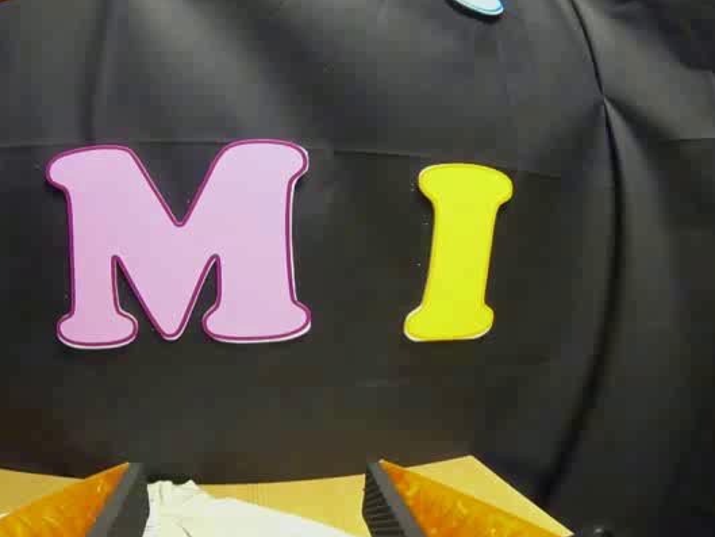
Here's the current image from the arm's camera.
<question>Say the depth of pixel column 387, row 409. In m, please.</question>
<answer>Approximately 0.688 m.</answer>
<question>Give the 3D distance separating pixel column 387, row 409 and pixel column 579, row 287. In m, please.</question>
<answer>The distance is about 0.439 m.</answer>
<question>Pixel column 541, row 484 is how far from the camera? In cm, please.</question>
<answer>I'd say 74.1 cm.</answer>
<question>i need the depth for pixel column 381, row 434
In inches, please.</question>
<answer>That's 27.5 in.</answer>
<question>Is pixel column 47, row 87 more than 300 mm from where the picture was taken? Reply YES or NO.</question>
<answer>YES</answer>
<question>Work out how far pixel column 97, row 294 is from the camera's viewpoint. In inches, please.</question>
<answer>Roughly 19.2 in.</answer>
